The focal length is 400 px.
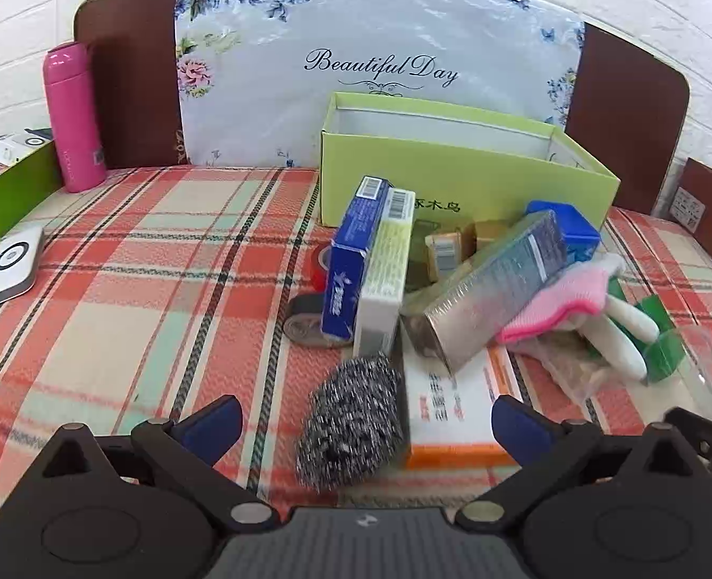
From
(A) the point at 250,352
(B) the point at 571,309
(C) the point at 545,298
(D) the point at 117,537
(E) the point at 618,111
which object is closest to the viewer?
(D) the point at 117,537

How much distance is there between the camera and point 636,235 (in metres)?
0.397

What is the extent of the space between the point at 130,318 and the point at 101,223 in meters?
0.156

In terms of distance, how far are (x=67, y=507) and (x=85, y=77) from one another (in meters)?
0.490

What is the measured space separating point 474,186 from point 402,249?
13.7 centimetres

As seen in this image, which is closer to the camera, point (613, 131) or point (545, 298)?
point (545, 298)

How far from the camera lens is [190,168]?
0.437m

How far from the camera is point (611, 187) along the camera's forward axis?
300mm

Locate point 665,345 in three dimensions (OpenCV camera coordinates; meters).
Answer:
(0.219, 0.038, 0.213)

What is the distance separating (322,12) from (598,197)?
0.338 meters

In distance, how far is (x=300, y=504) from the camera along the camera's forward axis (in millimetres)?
162

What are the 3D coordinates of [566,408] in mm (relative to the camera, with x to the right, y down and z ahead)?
(131, 74, 212)

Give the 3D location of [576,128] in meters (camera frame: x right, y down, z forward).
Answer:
(0.281, -0.210, 0.418)

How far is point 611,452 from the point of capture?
7.4 centimetres

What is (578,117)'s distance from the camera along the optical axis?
1.339 feet

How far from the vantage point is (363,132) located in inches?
16.81

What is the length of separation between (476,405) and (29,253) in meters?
0.372

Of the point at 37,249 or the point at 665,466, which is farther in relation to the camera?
the point at 37,249

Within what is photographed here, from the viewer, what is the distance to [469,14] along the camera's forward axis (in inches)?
13.51

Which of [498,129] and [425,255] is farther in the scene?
[498,129]

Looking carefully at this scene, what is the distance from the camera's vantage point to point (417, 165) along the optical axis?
0.984 ft

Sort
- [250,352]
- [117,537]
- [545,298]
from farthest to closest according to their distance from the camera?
[250,352] → [545,298] → [117,537]

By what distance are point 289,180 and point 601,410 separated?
0.365m
